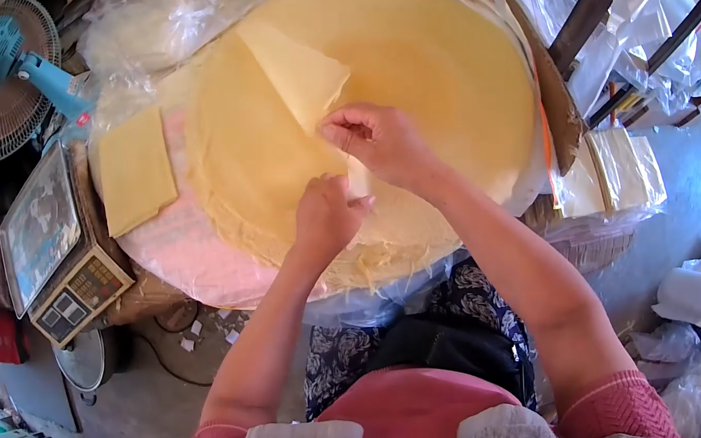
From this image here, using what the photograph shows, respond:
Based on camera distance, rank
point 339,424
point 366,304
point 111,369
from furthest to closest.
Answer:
1. point 111,369
2. point 366,304
3. point 339,424

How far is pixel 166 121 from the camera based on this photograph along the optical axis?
1.551ft

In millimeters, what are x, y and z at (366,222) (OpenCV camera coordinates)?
(22, 4, 423)

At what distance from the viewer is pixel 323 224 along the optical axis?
0.339 meters

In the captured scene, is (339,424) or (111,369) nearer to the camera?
(339,424)

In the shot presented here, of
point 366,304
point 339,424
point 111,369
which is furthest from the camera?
point 111,369

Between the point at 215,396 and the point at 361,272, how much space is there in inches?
9.66

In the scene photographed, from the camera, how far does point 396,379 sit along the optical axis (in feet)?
1.131

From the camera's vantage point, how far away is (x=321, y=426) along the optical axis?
8.69 inches

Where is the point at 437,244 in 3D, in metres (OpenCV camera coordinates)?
(0.118, 0.036, 0.423)

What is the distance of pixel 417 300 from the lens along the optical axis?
53.2 centimetres

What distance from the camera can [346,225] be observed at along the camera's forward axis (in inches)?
13.75

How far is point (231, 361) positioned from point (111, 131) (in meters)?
0.487

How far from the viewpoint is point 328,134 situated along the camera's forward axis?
1.008 feet

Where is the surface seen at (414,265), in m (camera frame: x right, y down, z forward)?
(0.088, 0.064, 0.430)

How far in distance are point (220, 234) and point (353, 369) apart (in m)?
0.282

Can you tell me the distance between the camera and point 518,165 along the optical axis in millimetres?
434

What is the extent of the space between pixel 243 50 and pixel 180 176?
24.6 cm

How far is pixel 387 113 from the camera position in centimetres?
27.8

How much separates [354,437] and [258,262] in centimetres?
27.5

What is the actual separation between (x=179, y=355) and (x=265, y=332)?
82.6 centimetres
